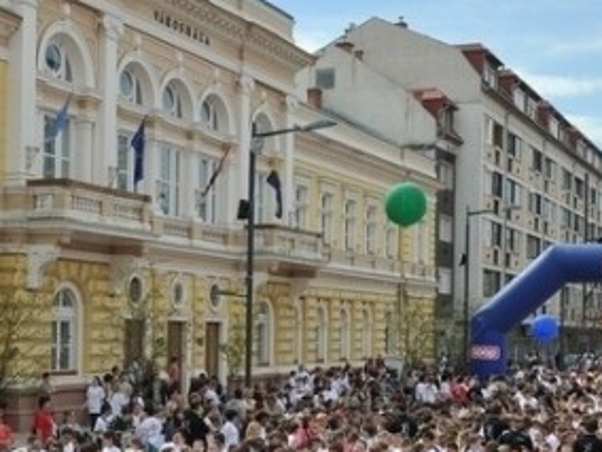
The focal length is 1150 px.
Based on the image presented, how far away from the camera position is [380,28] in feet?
225

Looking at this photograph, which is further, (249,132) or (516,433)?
(249,132)

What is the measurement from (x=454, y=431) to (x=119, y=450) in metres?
5.07

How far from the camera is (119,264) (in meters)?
29.9

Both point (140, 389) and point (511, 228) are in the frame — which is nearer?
point (140, 389)

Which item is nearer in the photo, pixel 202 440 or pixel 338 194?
pixel 202 440

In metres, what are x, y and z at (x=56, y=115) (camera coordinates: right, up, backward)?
(-6.02, 2.69, -28.51)

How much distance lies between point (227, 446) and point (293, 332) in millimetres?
23499

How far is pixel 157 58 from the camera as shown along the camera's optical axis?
3270 cm

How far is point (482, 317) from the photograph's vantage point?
29.8m

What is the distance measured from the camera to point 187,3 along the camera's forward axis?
33558 mm

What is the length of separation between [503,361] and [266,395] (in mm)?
6987

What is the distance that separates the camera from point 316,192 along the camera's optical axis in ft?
147

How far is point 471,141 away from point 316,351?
24.5m

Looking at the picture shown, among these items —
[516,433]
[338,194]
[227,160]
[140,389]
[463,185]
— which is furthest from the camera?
[463,185]

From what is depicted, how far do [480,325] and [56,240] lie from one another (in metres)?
11.0

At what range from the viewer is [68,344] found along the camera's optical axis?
96.0 ft

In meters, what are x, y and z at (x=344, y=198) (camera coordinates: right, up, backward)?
(1.77, 1.10, -47.25)

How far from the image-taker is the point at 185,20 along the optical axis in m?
33.8

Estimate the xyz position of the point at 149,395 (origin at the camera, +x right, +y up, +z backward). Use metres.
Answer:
(-3.65, -4.07, -27.32)

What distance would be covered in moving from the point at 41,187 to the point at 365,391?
36.5ft

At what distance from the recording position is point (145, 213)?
29.8 meters

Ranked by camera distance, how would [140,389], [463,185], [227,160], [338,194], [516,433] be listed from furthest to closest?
[463,185]
[338,194]
[227,160]
[140,389]
[516,433]
